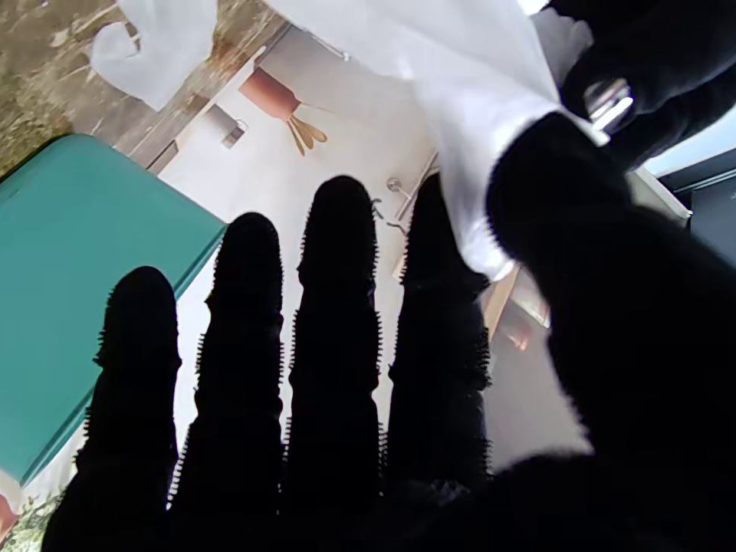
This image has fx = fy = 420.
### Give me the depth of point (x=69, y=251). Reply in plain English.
I'd say 282 millimetres.

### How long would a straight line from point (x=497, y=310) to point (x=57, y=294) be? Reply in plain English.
roughly 771 millimetres

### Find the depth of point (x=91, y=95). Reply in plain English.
It's roughly 313 millimetres from the lens.

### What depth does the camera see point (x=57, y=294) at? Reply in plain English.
It's about 271 millimetres away.

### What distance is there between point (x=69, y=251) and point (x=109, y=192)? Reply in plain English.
It comes to 57 millimetres.

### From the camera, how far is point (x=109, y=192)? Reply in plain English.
Somewhere near 310 millimetres.

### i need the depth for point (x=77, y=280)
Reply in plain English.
279 millimetres, roughly.

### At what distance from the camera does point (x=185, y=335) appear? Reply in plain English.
It's about 625 millimetres away.

